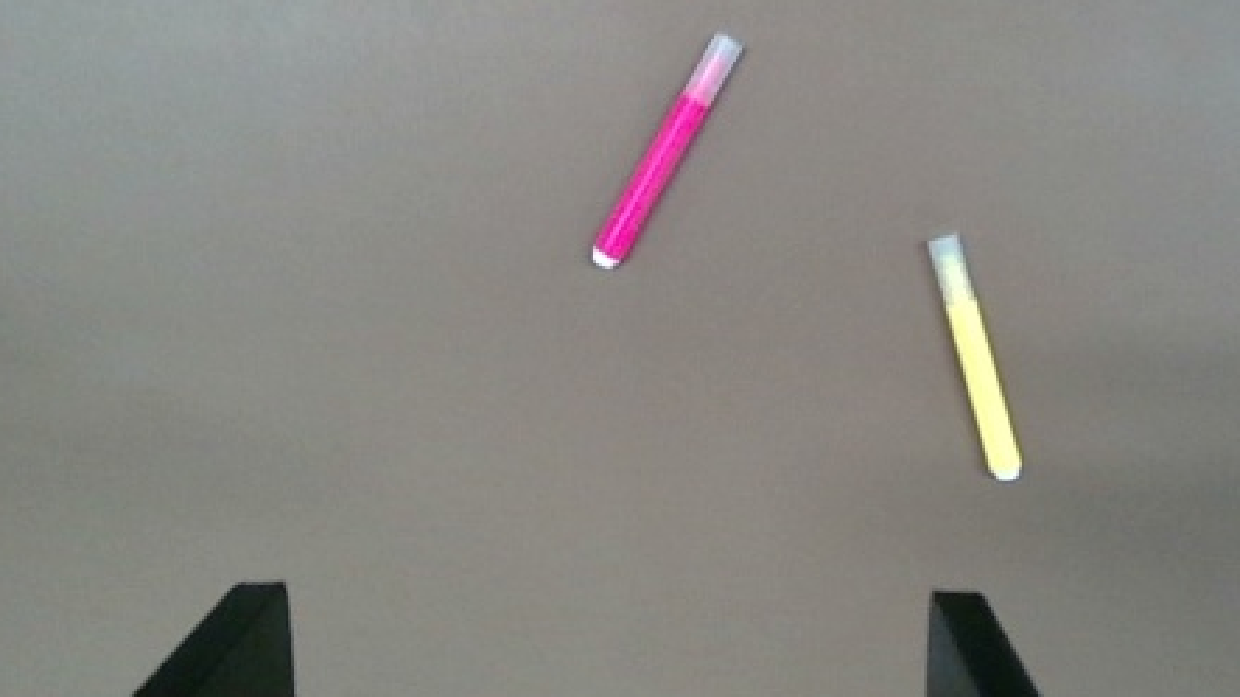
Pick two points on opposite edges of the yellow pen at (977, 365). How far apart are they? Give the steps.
Physical span ~ 13.1 cm
Endpoints: (943, 236), (1008, 479)
Span in the image = sqrt((1008 - 943)**2 + (479 - 236)**2) = 252 px
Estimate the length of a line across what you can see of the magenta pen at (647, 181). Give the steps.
Physical span ~ 13.4 cm
Endpoints: (599, 267), (730, 38)
Span in the image = sqrt((730 - 599)**2 + (267 - 38)**2) = 264 px
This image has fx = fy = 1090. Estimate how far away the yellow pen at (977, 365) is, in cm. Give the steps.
Depth = focal length * physical span / span in the image = 1090 * 13.1 / 252 = 56.7 cm
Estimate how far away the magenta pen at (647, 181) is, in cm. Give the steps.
Depth = focal length * physical span / span in the image = 1090 * 13.4 / 264 = 55.3 cm
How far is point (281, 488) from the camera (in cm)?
58.9
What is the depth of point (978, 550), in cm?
57.3
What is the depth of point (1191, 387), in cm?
55.9
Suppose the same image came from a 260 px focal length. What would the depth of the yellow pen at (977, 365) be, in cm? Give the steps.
Depth = focal length * physical span / span in the image = 260 * 13.1 / 252 = 13.5 cm
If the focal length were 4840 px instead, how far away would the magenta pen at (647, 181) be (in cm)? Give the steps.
Depth = focal length * physical span / span in the image = 4840 * 13.4 / 264 = 245.7 cm
